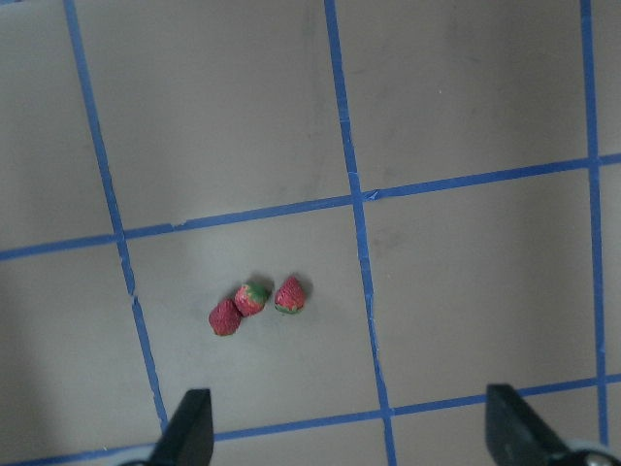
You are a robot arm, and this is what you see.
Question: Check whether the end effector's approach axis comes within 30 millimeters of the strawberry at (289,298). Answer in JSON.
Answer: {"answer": false}

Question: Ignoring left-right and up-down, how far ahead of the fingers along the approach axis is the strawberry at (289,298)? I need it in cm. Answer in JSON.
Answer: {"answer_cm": 27.9}

